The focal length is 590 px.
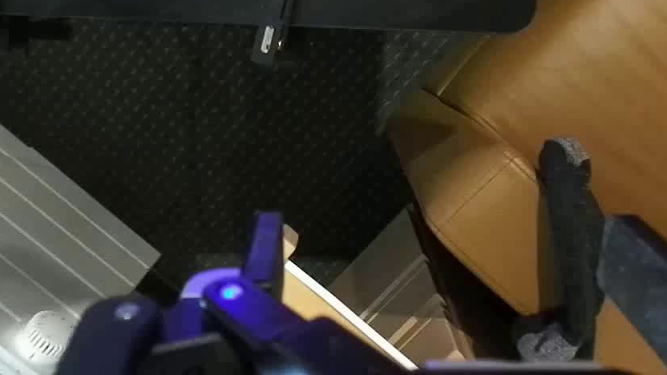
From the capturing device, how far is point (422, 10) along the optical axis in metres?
0.48

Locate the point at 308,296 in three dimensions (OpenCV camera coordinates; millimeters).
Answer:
(-23, 101, 548)

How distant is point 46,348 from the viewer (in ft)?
2.27

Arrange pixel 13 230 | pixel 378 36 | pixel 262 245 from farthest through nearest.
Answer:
pixel 378 36, pixel 13 230, pixel 262 245

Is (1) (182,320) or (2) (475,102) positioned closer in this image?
(1) (182,320)

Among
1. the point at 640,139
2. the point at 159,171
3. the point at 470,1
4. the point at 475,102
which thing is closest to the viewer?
the point at 470,1

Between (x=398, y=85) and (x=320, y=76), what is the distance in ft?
0.53

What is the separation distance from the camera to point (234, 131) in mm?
1221

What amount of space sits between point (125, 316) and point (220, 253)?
3.976 ft

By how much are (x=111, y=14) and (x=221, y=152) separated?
752mm

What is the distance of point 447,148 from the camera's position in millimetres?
578

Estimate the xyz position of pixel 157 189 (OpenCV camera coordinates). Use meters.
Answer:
(-0.377, 0.004, 1.264)

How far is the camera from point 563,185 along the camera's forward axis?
0.49 m

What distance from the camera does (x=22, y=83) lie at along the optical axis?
120.6 centimetres

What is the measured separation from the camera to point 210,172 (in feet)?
4.09

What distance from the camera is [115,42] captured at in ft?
3.87

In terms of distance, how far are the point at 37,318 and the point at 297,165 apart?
2.047 ft

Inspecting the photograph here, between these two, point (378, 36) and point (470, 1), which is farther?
point (378, 36)

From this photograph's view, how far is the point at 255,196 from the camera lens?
1.25 metres

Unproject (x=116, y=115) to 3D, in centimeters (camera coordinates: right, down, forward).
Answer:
(-45.1, -15.0, 122.2)

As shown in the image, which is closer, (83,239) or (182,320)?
(182,320)

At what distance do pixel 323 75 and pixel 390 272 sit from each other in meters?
0.44

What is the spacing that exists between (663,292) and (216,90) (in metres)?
1.14
